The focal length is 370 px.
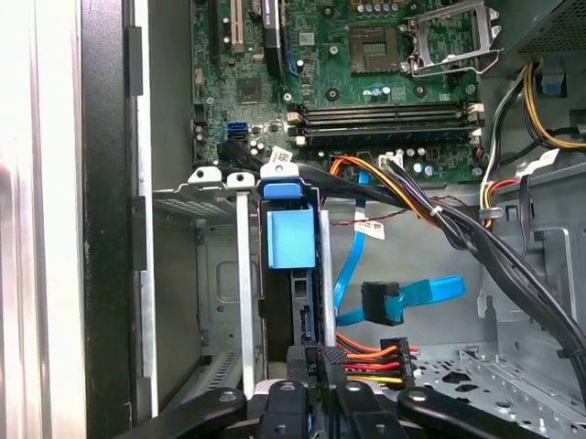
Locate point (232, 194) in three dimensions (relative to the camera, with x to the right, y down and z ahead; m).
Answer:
(-0.029, -0.014, 0.178)

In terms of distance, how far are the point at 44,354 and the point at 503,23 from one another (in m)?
0.47

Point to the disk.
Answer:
(296, 303)

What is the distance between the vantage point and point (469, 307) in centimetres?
31.5

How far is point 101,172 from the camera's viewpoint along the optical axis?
0.491ft

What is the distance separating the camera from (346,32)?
314mm

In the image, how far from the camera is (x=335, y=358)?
147 mm

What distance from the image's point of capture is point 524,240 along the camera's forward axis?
0.23 m

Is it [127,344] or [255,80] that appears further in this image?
[255,80]

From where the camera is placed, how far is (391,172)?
0.27 metres

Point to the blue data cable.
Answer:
(411, 297)

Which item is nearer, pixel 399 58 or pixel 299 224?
pixel 299 224

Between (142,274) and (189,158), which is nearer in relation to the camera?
(142,274)

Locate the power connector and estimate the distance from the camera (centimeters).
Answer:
[397, 357], 17.0 centimeters

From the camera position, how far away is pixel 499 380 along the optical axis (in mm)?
244

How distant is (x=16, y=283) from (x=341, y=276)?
0.962ft

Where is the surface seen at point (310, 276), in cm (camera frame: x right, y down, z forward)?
(0.9, 2.4, 16.7)

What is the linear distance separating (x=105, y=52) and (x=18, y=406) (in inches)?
12.96

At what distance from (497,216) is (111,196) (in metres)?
0.26

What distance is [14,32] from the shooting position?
340 millimetres
